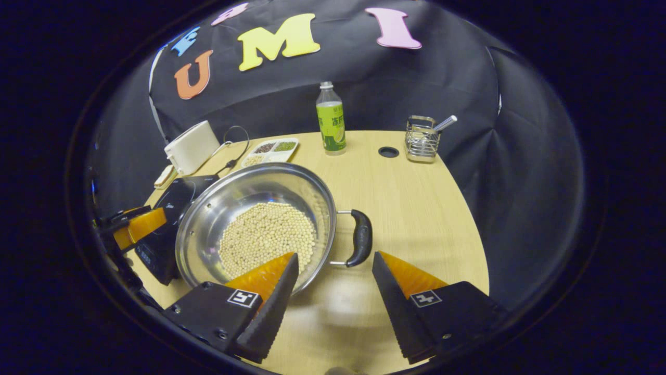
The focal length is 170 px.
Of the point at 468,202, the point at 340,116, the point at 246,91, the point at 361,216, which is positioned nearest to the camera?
the point at 361,216

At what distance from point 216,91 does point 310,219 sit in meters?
0.78

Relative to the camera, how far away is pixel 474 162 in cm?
57.6

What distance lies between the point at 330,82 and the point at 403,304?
0.42 m

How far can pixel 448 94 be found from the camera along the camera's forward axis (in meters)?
0.41

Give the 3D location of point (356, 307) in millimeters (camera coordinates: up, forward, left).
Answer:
(-169, 165, -28)

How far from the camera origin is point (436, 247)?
210mm

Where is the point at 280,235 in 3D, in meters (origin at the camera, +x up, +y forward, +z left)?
(-0.083, 0.258, 0.089)

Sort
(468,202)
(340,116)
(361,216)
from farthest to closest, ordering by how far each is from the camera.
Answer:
1. (468,202)
2. (340,116)
3. (361,216)

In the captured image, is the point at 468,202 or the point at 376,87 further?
the point at 468,202

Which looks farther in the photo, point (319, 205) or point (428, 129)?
point (428, 129)

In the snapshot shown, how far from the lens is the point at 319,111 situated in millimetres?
347

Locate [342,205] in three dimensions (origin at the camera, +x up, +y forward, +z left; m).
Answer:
(-0.030, 0.300, -0.014)

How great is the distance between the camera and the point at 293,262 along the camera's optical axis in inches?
4.98

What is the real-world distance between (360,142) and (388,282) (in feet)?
1.44

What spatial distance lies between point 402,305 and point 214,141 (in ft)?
2.65

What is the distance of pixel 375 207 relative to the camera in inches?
11.30

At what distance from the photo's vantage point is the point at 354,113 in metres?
0.58

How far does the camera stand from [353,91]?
1.673 feet

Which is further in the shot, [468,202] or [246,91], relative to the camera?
[468,202]

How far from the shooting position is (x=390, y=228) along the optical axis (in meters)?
0.25

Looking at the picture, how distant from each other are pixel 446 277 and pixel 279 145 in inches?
21.75

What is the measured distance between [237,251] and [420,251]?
29.7cm
